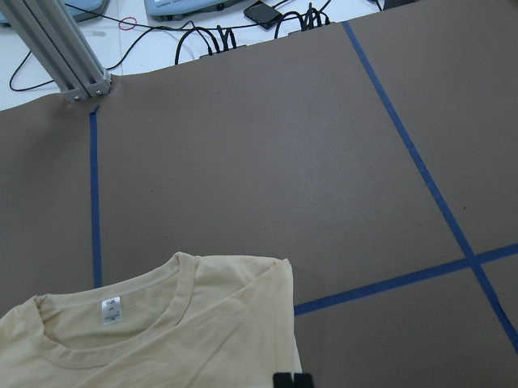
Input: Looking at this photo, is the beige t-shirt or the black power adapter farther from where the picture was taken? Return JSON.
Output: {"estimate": "black power adapter"}
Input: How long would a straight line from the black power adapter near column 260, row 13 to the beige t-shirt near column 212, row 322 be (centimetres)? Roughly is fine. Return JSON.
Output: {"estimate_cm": 62}
